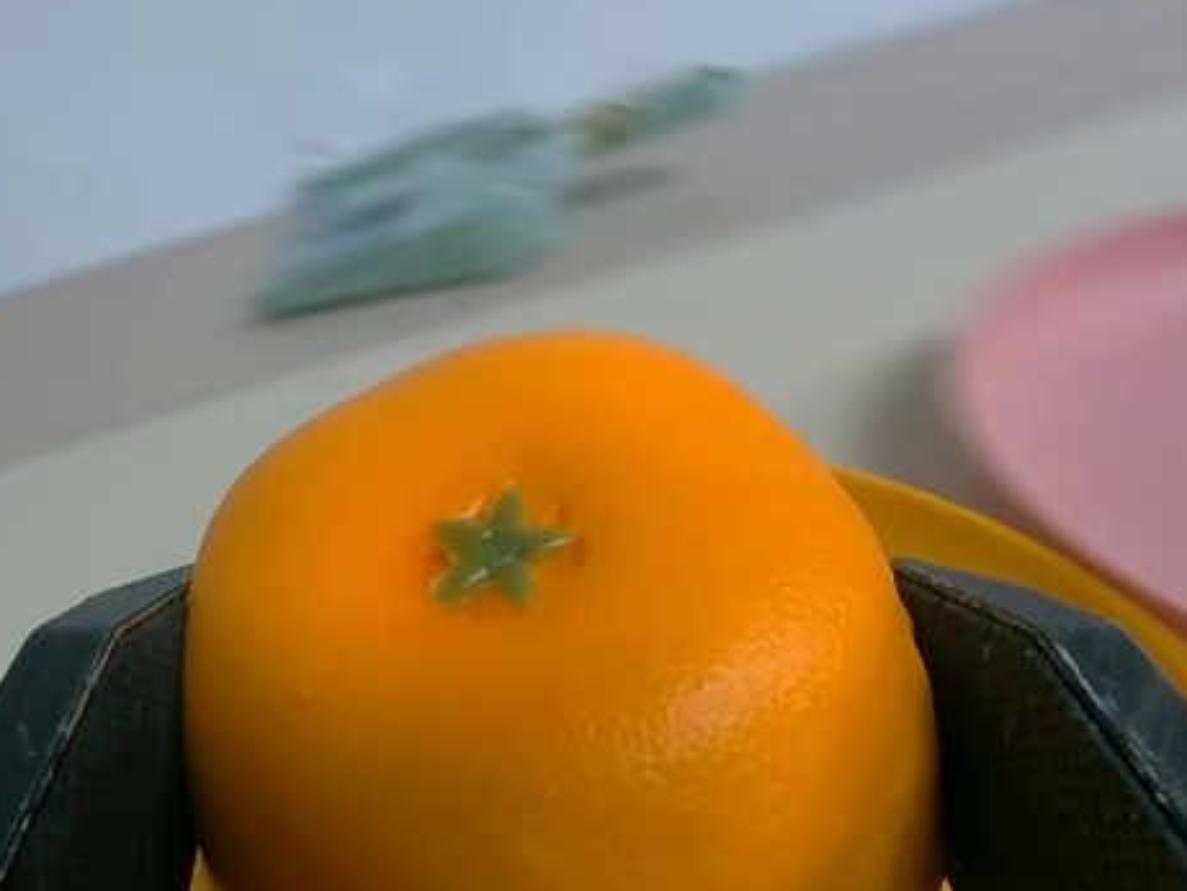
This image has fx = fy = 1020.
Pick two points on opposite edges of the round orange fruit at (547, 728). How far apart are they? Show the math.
True size: about 5.9 cm
Edges: (186, 737), (930, 719)
Size in pixels = sqrt((930 - 186)^2 + (737 - 719)^2) = 744 px
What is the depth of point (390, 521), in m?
0.084
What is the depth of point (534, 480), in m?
0.084
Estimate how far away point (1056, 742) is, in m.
0.069
